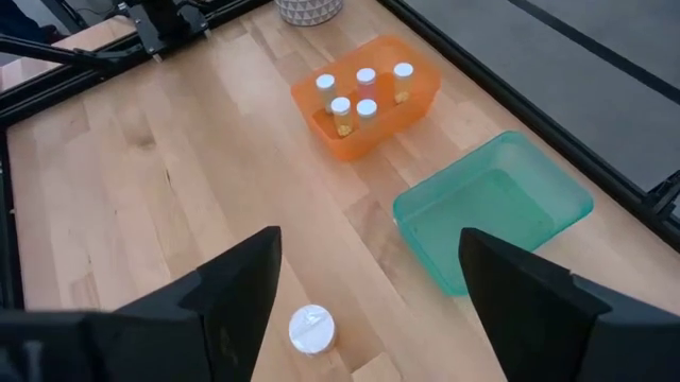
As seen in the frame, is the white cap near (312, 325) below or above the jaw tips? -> below
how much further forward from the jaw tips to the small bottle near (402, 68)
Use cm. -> 43.1
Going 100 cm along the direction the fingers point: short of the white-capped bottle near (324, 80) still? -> no
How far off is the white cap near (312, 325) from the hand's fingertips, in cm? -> 26.0
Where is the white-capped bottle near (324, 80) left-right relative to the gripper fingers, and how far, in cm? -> left 3.3
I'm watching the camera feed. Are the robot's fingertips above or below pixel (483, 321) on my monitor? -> above
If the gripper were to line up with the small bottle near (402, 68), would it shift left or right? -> right
